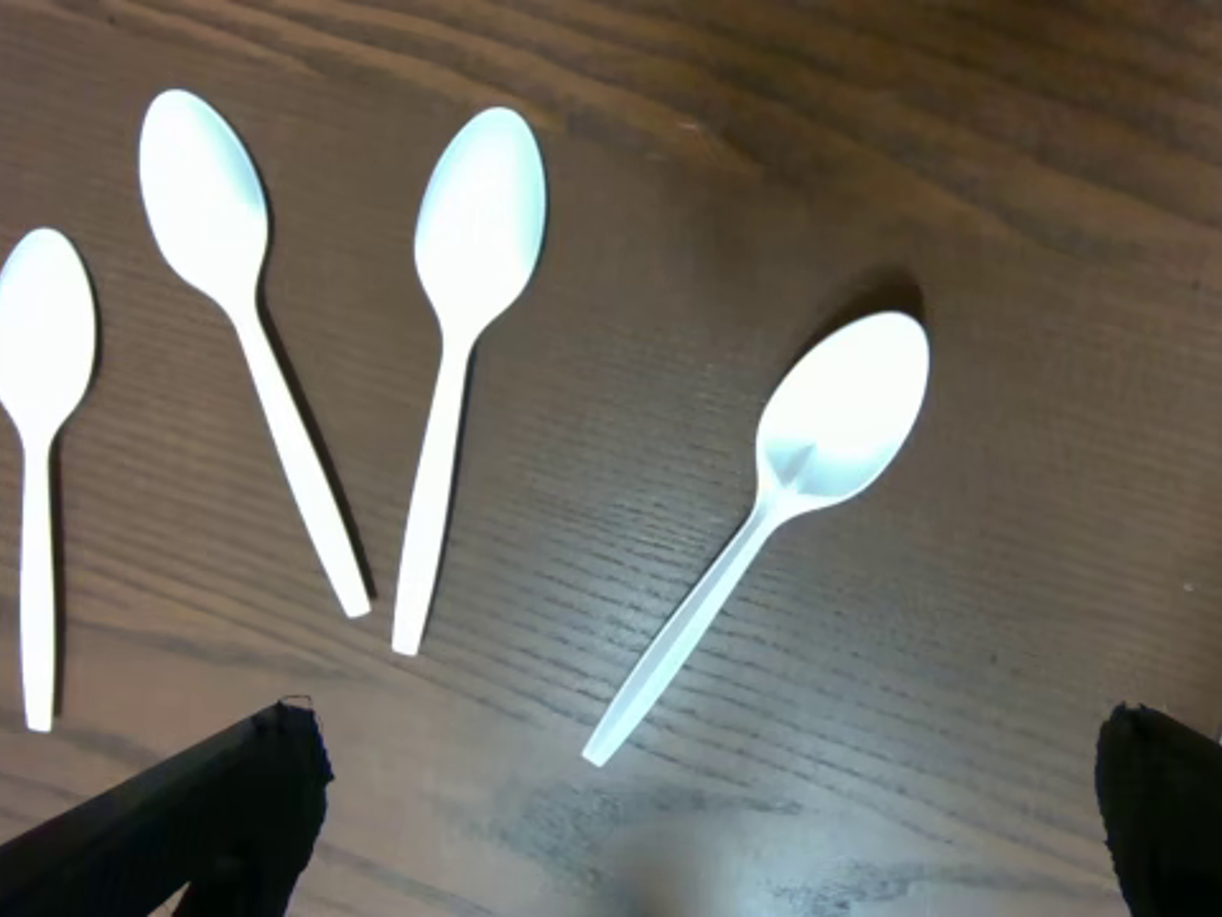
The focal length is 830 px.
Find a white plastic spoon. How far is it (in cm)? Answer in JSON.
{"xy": [843, 406], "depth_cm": 22.8}
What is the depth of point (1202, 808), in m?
0.074
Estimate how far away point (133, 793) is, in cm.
7.1
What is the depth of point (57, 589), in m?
0.277
